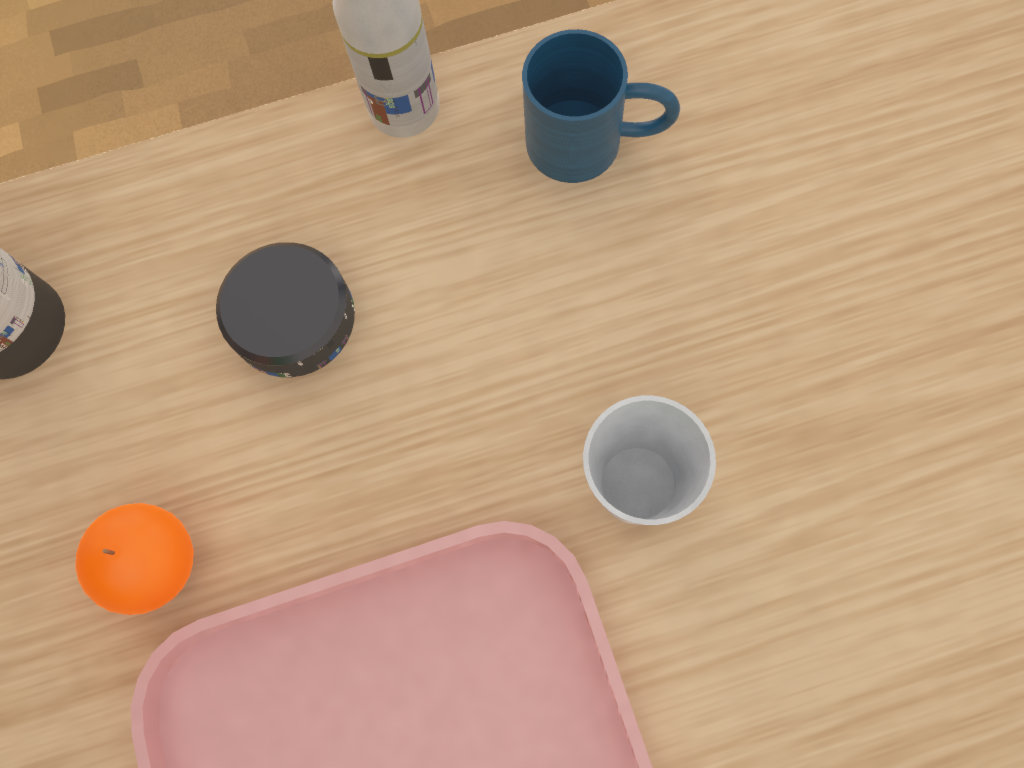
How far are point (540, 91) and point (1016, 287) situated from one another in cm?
34.2

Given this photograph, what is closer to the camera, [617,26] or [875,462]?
[875,462]

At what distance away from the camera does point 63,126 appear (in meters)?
1.51

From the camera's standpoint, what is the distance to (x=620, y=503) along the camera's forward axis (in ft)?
1.93

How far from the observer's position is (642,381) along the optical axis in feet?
2.02

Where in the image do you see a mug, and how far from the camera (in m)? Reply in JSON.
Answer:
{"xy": [582, 89], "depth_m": 0.657}

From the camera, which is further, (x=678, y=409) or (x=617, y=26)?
(x=617, y=26)

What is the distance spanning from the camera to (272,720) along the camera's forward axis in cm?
56.2

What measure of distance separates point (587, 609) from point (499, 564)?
0.06 metres

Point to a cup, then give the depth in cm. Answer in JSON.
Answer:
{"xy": [649, 460], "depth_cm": 59.5}

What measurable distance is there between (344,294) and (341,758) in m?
0.28

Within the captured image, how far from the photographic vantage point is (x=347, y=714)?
0.56 meters

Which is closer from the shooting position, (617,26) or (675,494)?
(675,494)

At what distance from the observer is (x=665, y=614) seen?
57.2cm

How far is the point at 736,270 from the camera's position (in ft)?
2.08

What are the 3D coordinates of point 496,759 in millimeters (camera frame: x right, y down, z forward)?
(-9, 219, 550)

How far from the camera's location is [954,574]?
57.1 centimetres

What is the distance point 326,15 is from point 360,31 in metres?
1.09

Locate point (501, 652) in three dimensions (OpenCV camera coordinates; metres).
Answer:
(-0.006, 0.162, 0.567)
